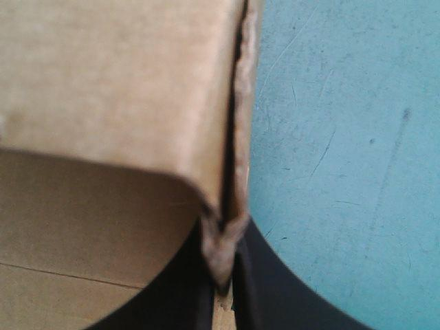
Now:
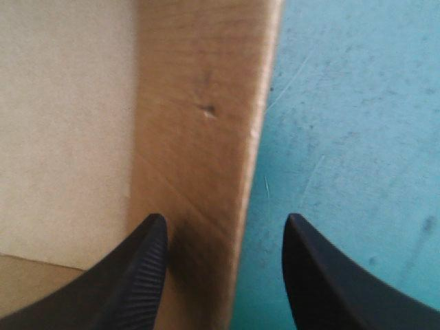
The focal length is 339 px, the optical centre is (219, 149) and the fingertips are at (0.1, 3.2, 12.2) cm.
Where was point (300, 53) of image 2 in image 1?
[311, 5]
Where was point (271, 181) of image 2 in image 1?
[297, 89]
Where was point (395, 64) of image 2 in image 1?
[371, 11]
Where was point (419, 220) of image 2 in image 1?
[399, 111]
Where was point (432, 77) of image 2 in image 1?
[395, 18]
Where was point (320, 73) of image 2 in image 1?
[325, 17]
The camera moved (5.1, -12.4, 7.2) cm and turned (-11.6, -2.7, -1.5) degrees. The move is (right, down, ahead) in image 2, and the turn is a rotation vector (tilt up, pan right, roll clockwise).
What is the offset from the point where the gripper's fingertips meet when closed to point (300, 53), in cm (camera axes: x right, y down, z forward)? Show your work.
In image 1: (311, 5)
Lens distortion: small
With the camera's turn undone = (311, 5) rotated by (11.6, 2.7, 1.5) degrees = (346, -85)
Shift in y = -85 − 53 = -138 px
Pixels from centre = -85 − 149 = -234 px
Depth = (focal length × move down − pixels from centre × move ahead) ÷ shift = (339 × (-12.4) − (-234) × 7.2) ÷ (-138) = (-4203.6 − (-1684.8)) ÷ (-138) = -2518.8 ÷ (-138) = 18.3 cm
Right of the camera = (x − centre x) × depth ÷ focal length = (300 − 219) × 18.3 ÷ 339 = 4.4 cm
Down from the camera = (y − centre y) × depth ÷ focal length = (53 − 149) × 18.3 ÷ 339 = -5.2 cm
From the fingertips = (right, down, depth) − fingertips = (4.4, -5.2, 18.3) − (0.1, 3.2, 12.2) = (4.3, -8.4, 6.1) cm
Between the fingers? no
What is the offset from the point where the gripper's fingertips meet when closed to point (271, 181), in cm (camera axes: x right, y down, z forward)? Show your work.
In image 1: (297, 89)
Lens distortion: small
With the camera's turn undone = (297, 89) rotated by (11.6, 2.7, 1.5) degrees = (322, 16)
Shift in y = 16 − 181 = -165 px
Pixels from centre = 16 − 149 = -133 px
Depth = (focal length × move down − pixels from centre × move ahead) ÷ shift = (339 × (-12.4) − (-133) × 7.2) ÷ (-165) = (-4203.6 − (-957.6)) ÷ (-165) = -3246 ÷ (-165) = 19.7 cm
Right of the camera = (x − centre x) × depth ÷ focal length = (271 − 219) × 19.7 ÷ 339 = 3.0 cm
Down from the camera = (y − centre y) × depth ÷ focal length = (181 − 149) × 19.7 ÷ 339 = 1.9 cm
From the fingertips = (right, down, depth) − fingertips = (3.0, 1.9, 19.7) − (0.1, 3.2, 12.2) = (2.9, -1.3, 7.5) cm
Between the fingers? no
